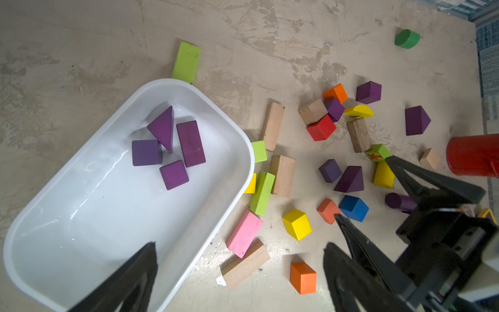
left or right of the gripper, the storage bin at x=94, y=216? I'm going with left.
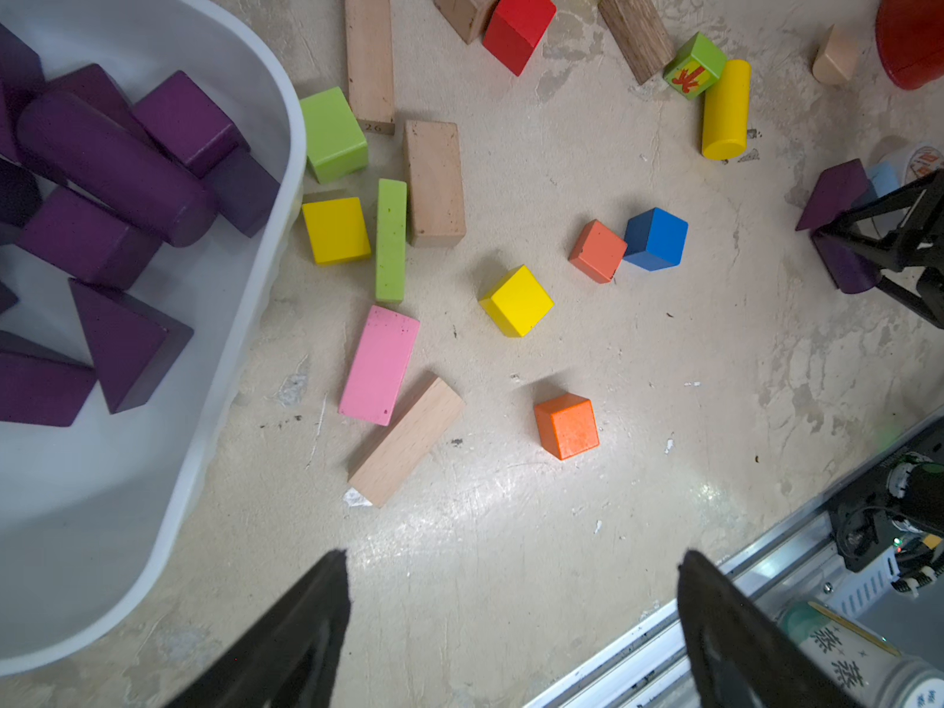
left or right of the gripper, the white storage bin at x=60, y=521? I'm going with left.
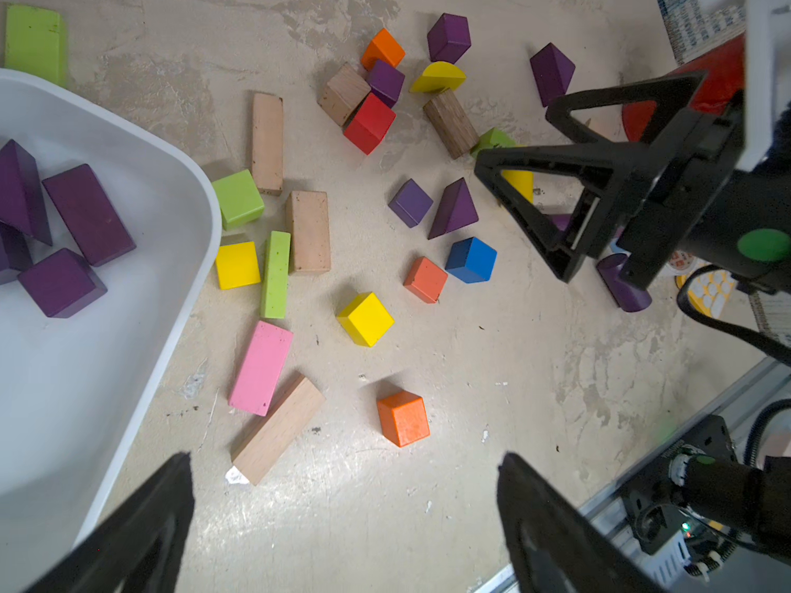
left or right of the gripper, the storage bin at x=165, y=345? I'm going with left.
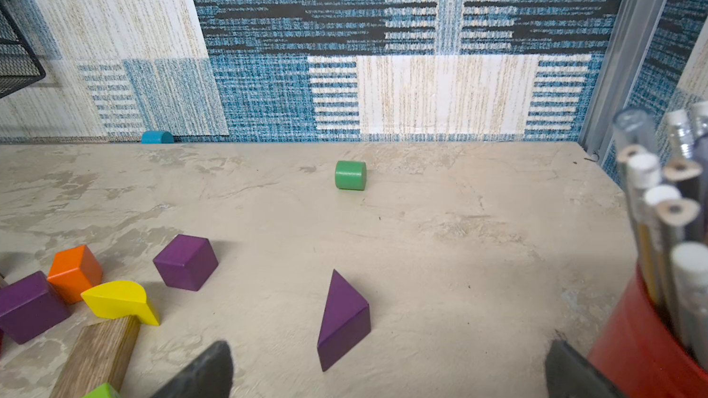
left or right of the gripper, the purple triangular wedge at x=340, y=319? I'm going with left.
